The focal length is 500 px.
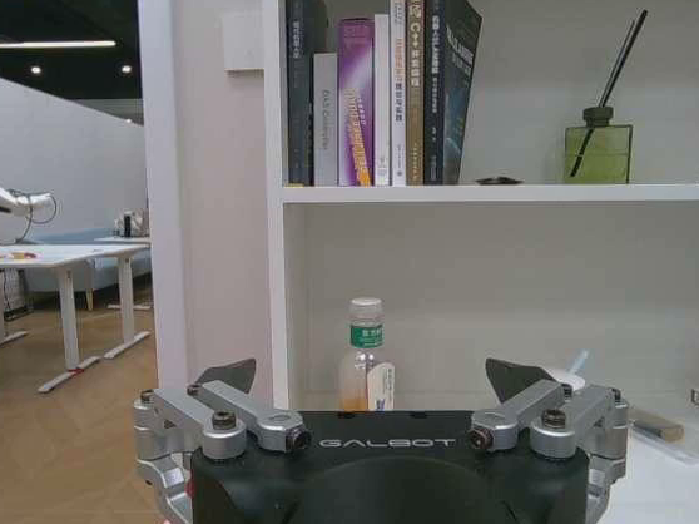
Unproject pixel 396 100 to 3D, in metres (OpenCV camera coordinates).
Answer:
(0.058, -0.198, 0.605)

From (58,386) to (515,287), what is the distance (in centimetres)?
293.2

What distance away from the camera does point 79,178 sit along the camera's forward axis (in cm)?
529.9

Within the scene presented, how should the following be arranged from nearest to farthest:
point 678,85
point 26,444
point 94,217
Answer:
point 678,85 < point 26,444 < point 94,217

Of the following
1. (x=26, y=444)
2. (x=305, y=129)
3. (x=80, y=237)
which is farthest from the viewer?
(x=80, y=237)

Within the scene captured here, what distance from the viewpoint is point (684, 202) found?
0.797 meters

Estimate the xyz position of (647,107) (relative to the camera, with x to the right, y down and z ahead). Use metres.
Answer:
(0.474, -0.246, 0.781)

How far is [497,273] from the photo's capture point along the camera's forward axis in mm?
819

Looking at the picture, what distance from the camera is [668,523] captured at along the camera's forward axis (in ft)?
1.613

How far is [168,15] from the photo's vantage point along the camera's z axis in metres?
0.777

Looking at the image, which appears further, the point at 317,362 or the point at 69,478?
the point at 69,478

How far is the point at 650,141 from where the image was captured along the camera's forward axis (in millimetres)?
788

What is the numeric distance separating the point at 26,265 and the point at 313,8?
288.0cm

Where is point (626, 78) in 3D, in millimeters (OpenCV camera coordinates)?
(439, -290, 775)

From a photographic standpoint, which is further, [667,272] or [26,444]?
[26,444]

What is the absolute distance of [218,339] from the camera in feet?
2.795

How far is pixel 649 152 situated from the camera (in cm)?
79.1

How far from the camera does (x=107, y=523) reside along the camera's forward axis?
167.8cm

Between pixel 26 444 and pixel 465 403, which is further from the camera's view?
pixel 26 444

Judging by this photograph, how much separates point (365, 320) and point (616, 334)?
482 mm

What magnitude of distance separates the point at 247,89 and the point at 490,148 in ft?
1.322

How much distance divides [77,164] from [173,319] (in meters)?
5.270

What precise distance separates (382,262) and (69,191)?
5.287 meters
